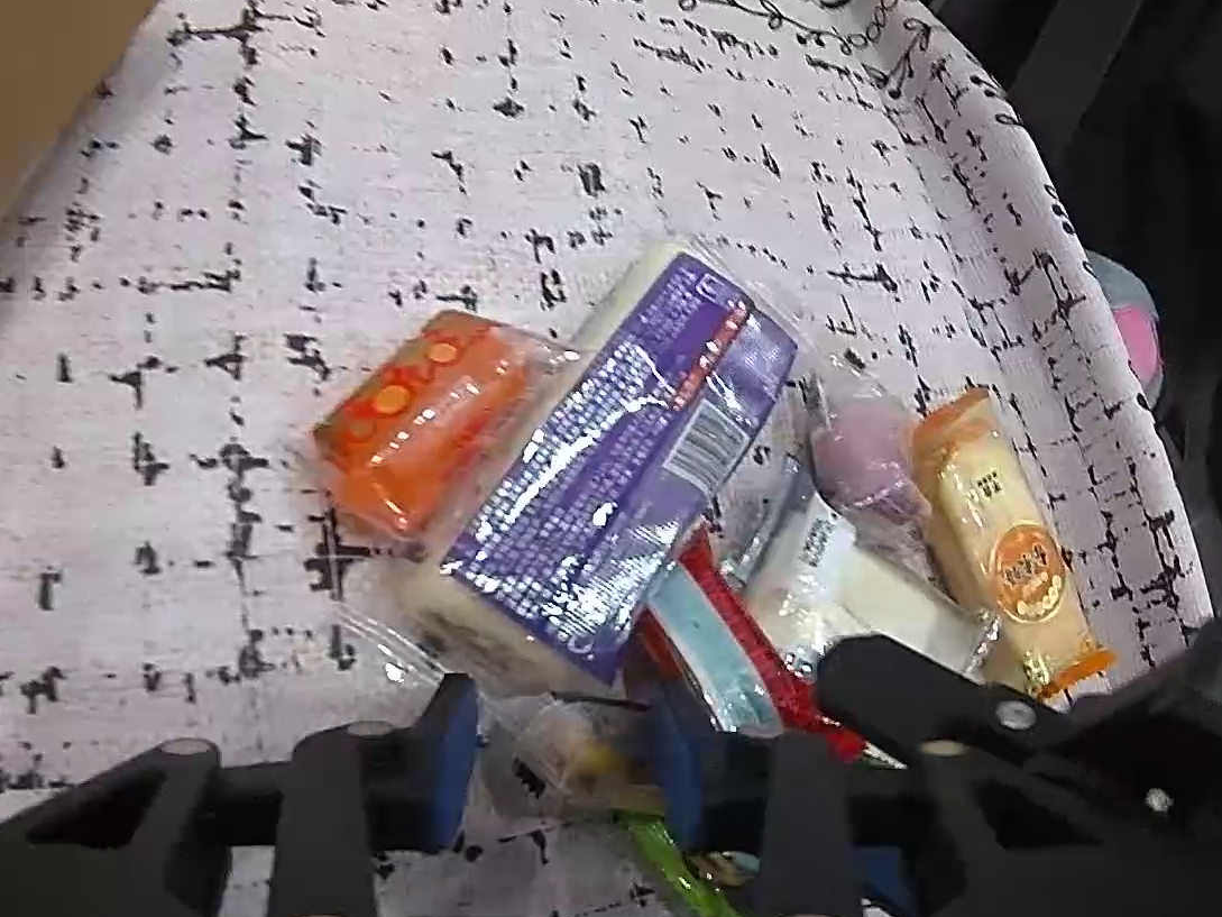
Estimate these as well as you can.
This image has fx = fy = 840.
<question>I'd like to know the width of the orange-red snack packet at <415, 428>. (Unit: metres)</question>
<answer>0.03</answer>
<question>Pick the farther one: the orange-red snack packet at <415, 428> or the patterned cloth at <409, 83>.</question>
<answer>patterned cloth</answer>
